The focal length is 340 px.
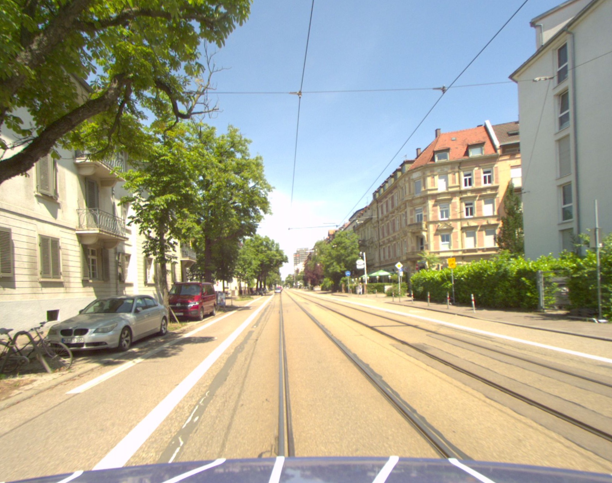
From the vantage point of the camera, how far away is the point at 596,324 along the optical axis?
11.6m

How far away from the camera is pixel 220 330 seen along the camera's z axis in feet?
42.8

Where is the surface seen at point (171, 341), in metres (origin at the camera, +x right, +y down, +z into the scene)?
(-4.60, 3.36, 10.70)

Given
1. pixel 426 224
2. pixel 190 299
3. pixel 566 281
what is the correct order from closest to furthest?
pixel 566 281 → pixel 190 299 → pixel 426 224

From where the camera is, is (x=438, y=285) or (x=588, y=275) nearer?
(x=588, y=275)

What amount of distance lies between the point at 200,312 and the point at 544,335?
13.7m

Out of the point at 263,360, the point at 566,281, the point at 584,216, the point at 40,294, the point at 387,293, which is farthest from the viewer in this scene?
the point at 387,293

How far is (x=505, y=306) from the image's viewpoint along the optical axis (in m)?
16.8

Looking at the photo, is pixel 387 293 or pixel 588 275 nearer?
pixel 588 275

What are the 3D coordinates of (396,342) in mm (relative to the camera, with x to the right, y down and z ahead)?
(2476, 2852, 9312)

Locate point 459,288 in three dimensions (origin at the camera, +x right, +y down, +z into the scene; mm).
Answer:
(9163, 2981, 21005)

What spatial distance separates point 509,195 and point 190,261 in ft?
106

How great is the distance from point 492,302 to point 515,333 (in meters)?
6.81

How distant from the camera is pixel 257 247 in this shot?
221 feet

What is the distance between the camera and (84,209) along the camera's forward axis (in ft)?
51.3

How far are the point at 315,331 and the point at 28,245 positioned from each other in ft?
36.3

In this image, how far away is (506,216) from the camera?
40813 mm

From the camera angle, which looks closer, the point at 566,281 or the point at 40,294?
the point at 40,294

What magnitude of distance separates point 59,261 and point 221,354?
394 inches

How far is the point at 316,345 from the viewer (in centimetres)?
922

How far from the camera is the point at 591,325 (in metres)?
11.8

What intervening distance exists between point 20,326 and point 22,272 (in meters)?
1.95

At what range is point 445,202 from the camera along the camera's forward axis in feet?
140
